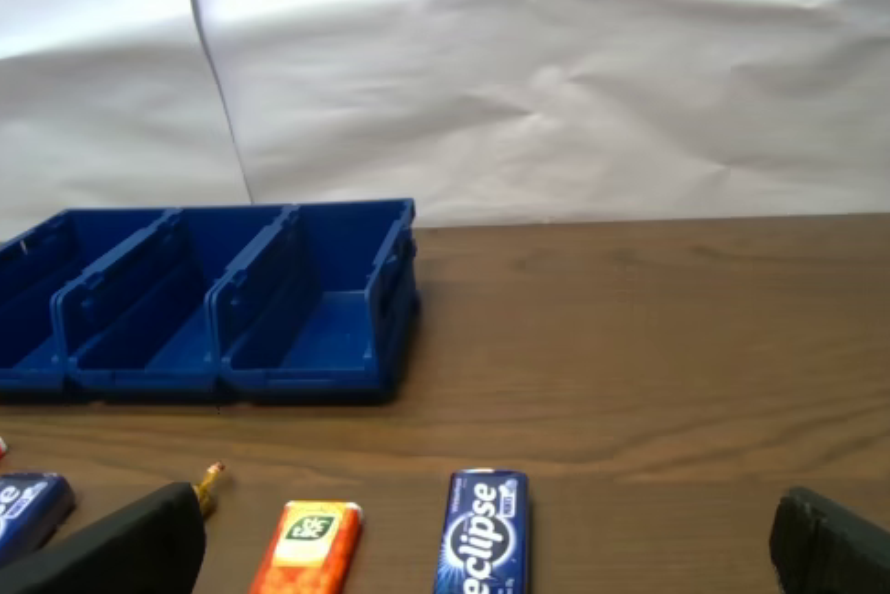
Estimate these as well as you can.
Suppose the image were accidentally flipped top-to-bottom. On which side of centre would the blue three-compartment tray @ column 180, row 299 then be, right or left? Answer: left
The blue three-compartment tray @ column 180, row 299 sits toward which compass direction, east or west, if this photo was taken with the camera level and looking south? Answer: east
